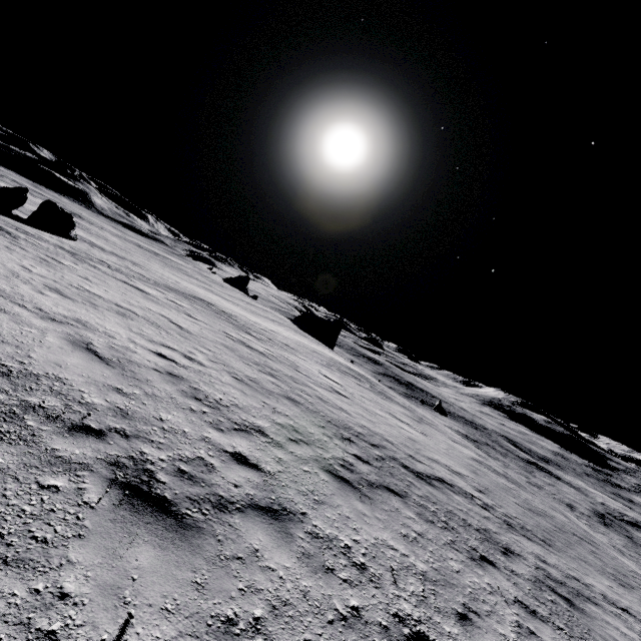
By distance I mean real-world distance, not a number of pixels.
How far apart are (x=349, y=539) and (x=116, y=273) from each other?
60.9 ft

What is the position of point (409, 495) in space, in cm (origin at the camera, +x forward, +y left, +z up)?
(791, -219, -431)

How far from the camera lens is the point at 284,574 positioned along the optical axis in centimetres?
363

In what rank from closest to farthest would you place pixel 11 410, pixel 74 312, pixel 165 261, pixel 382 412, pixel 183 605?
pixel 183 605, pixel 11 410, pixel 74 312, pixel 382 412, pixel 165 261

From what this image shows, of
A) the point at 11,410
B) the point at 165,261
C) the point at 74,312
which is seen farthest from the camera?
the point at 165,261

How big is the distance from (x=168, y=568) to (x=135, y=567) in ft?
0.97

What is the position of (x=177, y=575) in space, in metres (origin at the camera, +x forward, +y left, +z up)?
(2.99, 1.33, -2.38)

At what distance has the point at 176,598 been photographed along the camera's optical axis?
9.16 feet

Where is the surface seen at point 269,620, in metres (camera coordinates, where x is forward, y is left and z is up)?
(3.03, 0.48, -2.84)

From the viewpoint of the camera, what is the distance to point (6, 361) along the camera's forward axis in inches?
186

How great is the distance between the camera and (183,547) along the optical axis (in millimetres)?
3295

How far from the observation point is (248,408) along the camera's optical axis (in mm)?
7797

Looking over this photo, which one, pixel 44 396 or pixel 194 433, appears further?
pixel 194 433

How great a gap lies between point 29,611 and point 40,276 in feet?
33.8

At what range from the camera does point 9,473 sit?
309 cm

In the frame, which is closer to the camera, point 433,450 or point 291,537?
point 291,537

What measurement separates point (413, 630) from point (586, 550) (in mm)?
14455

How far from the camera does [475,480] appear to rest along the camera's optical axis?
13836 millimetres

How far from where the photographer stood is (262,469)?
5488 mm

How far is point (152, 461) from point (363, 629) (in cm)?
318

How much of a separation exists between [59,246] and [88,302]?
11.8 metres

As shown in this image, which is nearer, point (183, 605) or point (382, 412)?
point (183, 605)

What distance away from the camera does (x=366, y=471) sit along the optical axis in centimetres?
789
